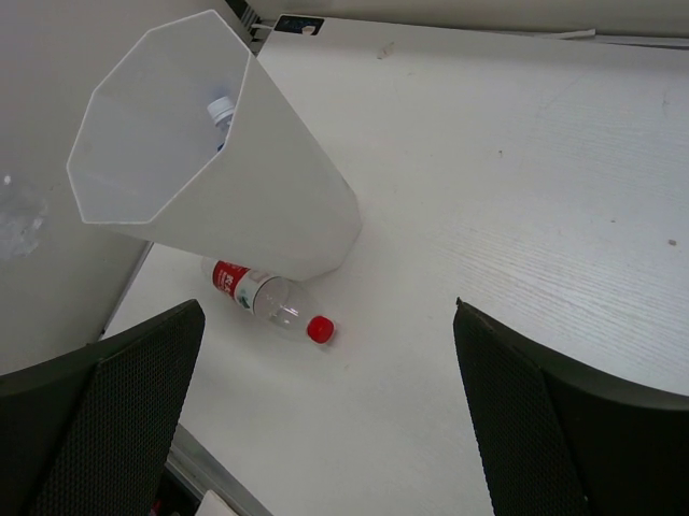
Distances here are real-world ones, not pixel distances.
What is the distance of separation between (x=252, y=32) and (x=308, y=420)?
760 mm

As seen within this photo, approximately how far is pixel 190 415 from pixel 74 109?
0.51 metres

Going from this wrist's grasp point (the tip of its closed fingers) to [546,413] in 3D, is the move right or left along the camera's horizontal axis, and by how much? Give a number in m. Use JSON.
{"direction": "right", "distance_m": 0.045}

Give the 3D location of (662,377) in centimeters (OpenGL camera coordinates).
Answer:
(29.6, -10.6, -38.9)

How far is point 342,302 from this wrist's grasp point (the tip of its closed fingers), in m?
0.41

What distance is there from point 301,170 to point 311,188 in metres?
0.03

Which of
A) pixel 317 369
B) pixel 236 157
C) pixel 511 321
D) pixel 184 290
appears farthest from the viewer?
pixel 184 290

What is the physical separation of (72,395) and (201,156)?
480 mm

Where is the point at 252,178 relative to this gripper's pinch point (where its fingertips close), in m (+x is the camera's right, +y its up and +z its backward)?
(-0.073, 0.090, -0.213)

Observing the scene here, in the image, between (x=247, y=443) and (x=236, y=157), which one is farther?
(x=247, y=443)

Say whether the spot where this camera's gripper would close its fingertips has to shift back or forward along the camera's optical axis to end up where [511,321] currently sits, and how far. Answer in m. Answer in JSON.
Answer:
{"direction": "forward", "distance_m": 0.312}

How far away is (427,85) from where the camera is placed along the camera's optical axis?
0.60m

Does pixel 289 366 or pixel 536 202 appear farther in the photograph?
pixel 289 366

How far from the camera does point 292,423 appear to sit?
544 mm

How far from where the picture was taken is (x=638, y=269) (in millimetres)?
422

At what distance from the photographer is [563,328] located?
1.434 ft

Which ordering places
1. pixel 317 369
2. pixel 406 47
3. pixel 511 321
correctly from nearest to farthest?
pixel 511 321, pixel 317 369, pixel 406 47

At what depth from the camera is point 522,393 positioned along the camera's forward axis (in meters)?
0.09

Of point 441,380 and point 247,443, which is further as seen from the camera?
point 247,443

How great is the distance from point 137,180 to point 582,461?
0.49 metres

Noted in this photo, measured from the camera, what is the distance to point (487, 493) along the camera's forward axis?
0.42 metres

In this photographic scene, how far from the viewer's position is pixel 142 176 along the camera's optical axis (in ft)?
1.54

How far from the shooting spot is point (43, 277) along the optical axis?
0.71m

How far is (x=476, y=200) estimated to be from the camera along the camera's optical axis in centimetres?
52.0

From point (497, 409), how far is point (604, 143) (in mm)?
478

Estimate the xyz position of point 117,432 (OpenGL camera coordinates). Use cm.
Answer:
(-5.2, -3.9, -9.5)

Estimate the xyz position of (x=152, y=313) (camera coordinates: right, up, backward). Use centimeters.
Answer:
(-32.9, -8.4, -71.7)
